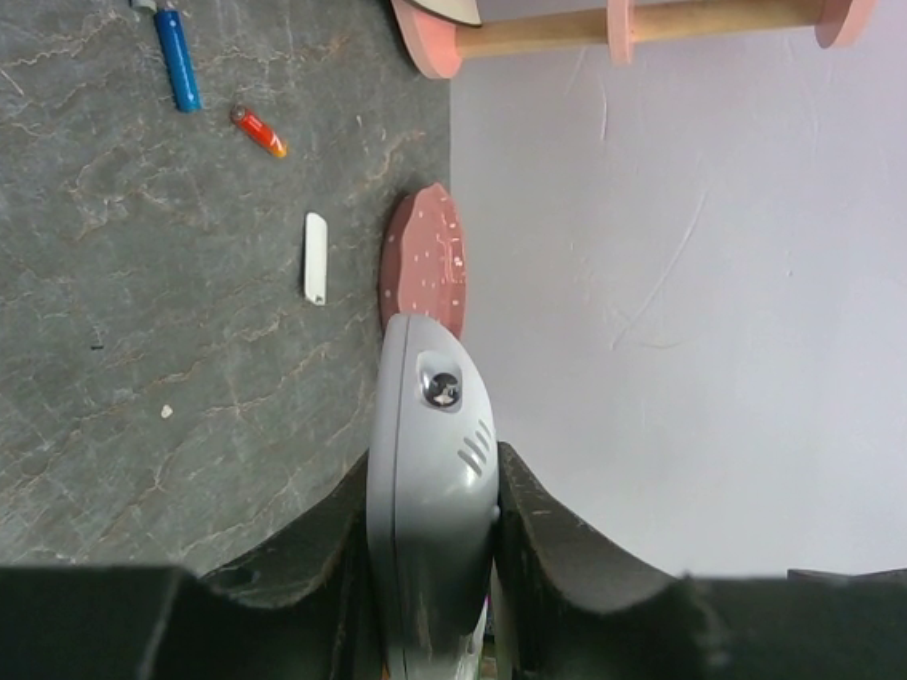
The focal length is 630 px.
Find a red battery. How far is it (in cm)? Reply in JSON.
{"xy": [242, 117], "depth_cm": 34.1}
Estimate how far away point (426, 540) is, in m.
0.087
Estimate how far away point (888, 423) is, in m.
0.674
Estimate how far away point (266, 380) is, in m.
0.389
